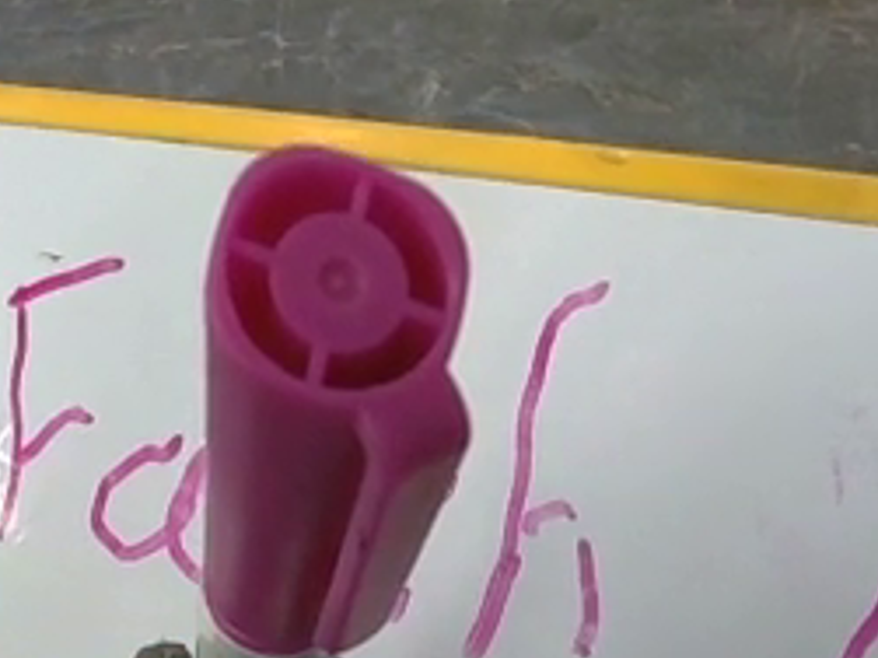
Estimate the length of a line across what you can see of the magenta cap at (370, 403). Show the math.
True size ≈ 1.3 cm
Edges: (209, 401), (464, 405)
Size in the image = √((464 − 209)² + (405 − 401)²) = 255 px
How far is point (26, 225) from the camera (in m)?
0.213
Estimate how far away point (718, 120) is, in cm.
35.9
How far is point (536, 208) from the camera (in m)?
0.180
